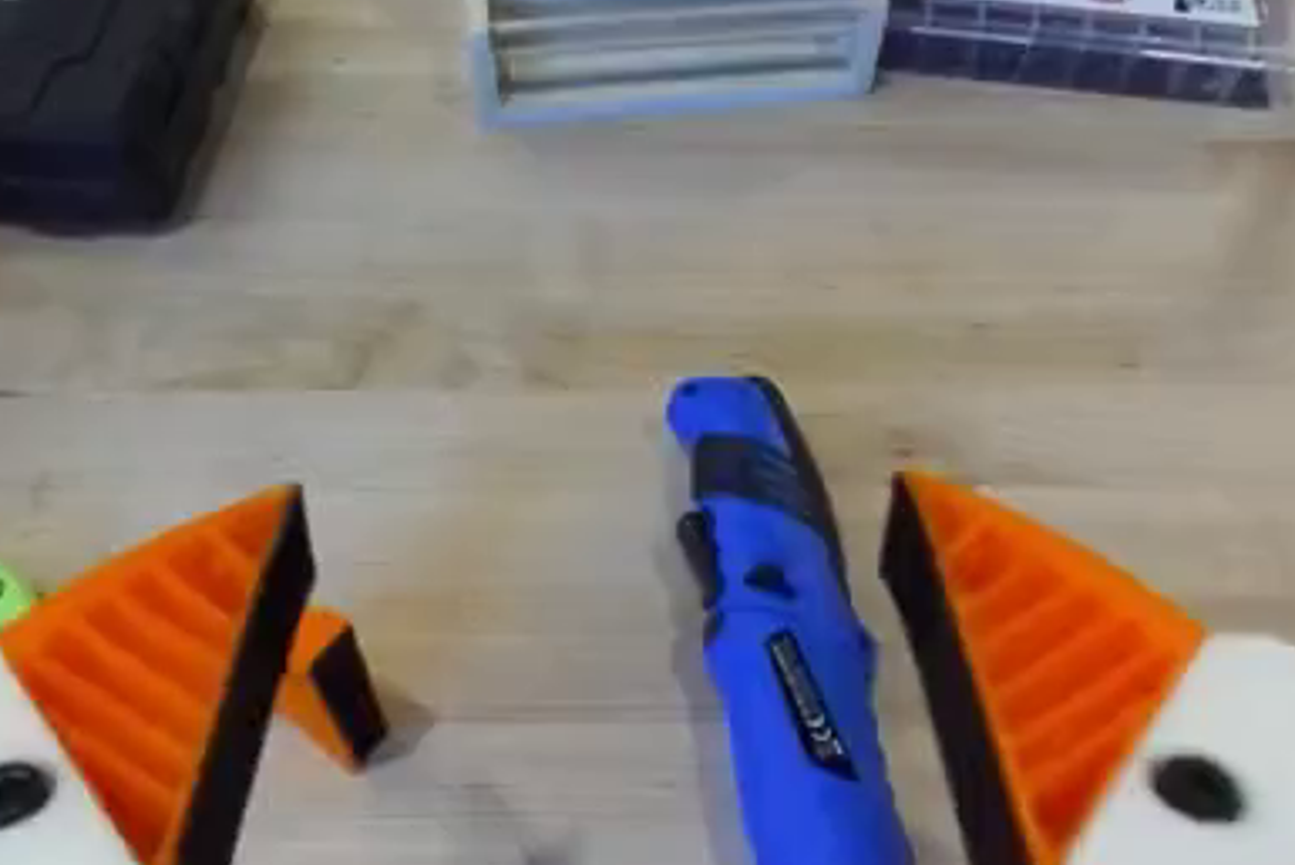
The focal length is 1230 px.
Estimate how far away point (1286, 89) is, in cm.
57.6
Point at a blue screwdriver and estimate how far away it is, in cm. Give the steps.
Position in the image: (788, 644)
Edge pixels: (728, 730), (869, 697)
Size in the image = √((869 − 728)² + (730 − 697)²) = 145 px
Physical size ≈ 4.5 cm
Depth = focal length × physical size / size in the image = 1230 × 4.5 / 145 = 38.2 cm
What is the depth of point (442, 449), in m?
0.473
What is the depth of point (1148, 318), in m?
0.509
